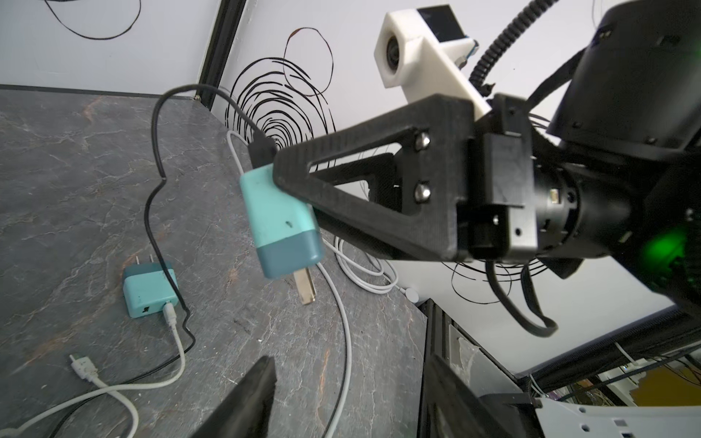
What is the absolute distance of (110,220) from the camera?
29.4 cm

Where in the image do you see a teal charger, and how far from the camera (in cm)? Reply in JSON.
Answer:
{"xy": [280, 219], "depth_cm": 10.4}

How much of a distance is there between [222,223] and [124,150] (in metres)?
0.172

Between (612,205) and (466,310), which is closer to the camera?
(612,205)

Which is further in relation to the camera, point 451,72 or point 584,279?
point 584,279

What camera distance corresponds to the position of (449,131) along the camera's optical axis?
9.7cm

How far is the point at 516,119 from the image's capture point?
3.78 inches

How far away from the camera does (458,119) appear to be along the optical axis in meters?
0.098

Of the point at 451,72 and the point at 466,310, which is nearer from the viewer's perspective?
the point at 451,72

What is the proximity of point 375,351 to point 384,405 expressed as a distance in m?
0.070

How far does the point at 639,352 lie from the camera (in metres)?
0.460

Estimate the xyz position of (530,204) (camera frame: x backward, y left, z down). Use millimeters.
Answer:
(-93, -69, -6)

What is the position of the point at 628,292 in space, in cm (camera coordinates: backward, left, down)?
(-46.0, -52.5, 12.6)

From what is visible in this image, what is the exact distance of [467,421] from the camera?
62mm

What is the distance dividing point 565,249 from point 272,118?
599 millimetres

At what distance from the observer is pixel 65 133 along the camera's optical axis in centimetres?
33.0

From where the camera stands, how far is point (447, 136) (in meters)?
0.096

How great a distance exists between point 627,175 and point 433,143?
4.07 inches
